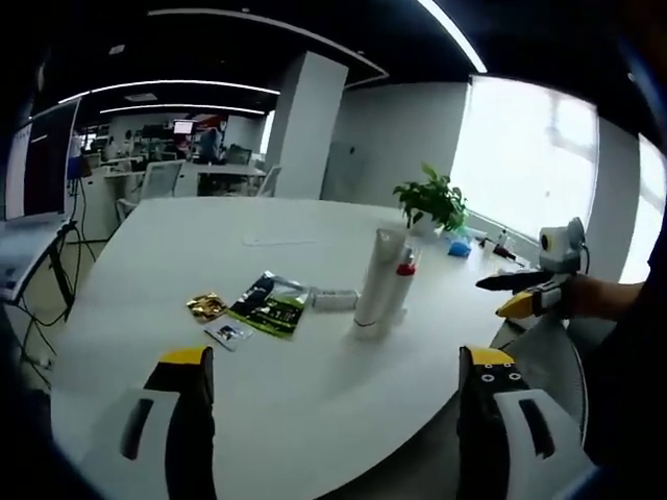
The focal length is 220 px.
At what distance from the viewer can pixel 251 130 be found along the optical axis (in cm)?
516.8

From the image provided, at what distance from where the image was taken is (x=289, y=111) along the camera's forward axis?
98.78 inches

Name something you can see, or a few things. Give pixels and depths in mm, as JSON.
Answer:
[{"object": "dark green packet", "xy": [271, 303], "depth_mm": 375}, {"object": "tall white tube", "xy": [375, 279], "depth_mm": 302}, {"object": "potted plant", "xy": [433, 201], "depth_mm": 986}, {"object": "white pillar", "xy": [305, 125], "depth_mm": 2689}, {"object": "gold foil packet", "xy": [206, 306], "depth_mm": 321}, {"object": "small flat sachet", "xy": [228, 332], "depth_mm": 287}]

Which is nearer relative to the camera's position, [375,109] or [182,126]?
[375,109]

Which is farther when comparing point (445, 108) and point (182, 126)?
point (182, 126)

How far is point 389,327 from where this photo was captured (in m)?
0.378

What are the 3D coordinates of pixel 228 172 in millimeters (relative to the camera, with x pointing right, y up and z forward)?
(-1198, 855, 2114)

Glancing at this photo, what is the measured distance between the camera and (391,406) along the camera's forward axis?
0.228 meters

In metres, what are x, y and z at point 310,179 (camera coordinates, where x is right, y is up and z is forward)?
(-0.406, 1.031, 3.106)

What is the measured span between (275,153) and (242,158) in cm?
76.4

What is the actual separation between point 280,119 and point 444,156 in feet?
7.481

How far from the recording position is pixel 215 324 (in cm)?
29.3

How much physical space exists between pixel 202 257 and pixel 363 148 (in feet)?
11.294

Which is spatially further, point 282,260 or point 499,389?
point 282,260

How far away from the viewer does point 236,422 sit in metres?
0.167

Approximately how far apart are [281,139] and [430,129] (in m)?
1.992

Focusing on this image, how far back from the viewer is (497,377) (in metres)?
0.063

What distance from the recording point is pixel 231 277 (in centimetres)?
42.2
